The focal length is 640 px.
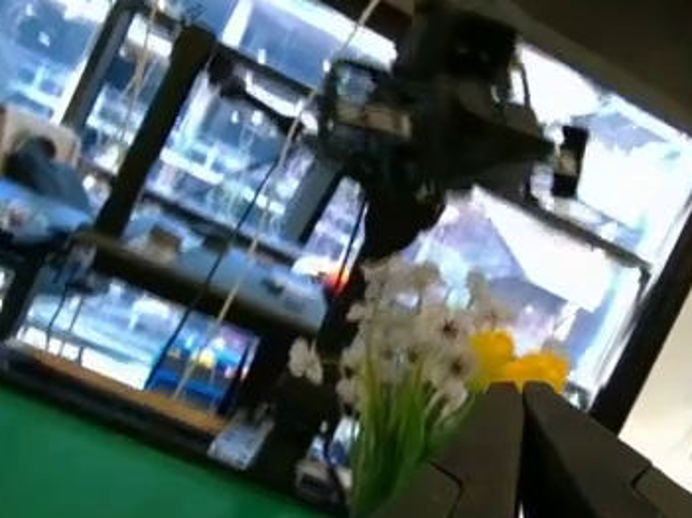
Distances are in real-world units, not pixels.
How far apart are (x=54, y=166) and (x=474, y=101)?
3512 millimetres

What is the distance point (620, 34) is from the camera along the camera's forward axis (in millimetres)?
3564

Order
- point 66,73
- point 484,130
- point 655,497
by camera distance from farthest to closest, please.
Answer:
point 66,73 → point 484,130 → point 655,497

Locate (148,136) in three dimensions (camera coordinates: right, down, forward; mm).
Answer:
(-330, -208, 1193)

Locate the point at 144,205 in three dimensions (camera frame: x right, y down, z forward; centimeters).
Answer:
(-37.4, -9.9, 131.9)

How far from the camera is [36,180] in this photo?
133.99 inches

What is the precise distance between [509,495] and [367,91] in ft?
1.064

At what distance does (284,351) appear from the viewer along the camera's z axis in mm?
1217

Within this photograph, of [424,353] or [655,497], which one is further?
[424,353]

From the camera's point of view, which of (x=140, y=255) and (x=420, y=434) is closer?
(x=420, y=434)

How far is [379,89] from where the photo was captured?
0.370 metres

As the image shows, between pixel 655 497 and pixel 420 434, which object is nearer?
pixel 655 497

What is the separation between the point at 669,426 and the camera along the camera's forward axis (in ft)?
10.767

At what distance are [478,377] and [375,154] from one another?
0.143 m

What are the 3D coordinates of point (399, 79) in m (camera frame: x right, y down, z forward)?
(0.033, -0.104, 0.380)

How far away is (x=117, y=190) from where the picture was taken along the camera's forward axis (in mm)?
1215

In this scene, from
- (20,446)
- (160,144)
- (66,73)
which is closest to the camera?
(20,446)

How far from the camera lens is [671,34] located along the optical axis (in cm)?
353.7

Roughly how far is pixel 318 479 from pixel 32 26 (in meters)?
3.615

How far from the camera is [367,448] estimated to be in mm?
455

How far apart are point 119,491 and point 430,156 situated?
20.35 inches

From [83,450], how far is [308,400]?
247mm

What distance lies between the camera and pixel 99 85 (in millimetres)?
3803
